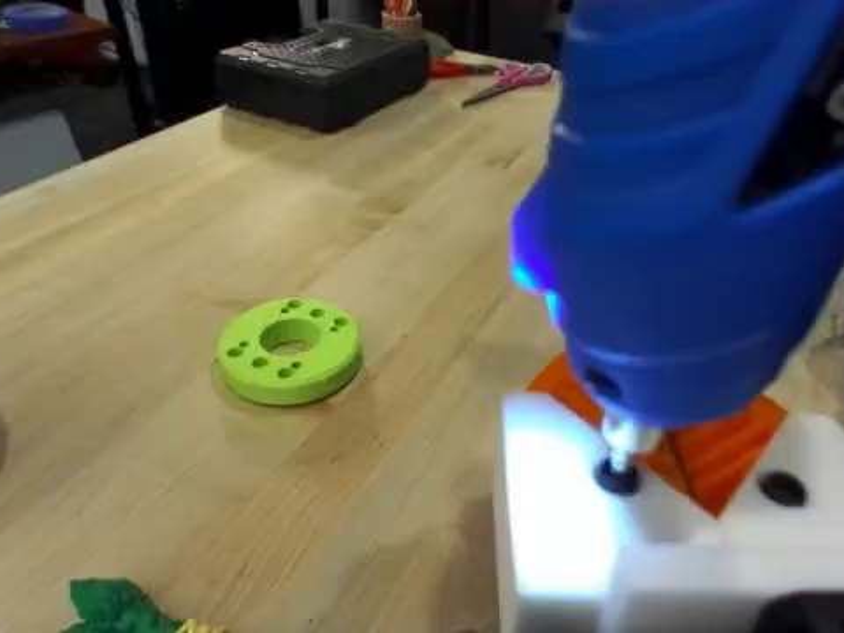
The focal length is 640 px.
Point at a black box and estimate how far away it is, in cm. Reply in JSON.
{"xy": [320, 74], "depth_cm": 70.1}
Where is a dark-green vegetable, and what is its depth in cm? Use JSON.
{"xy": [111, 605], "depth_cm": 25.9}
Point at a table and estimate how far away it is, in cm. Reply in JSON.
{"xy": [180, 210], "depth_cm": 56.6}
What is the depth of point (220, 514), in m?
0.33
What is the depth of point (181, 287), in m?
0.48
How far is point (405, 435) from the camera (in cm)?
37.4
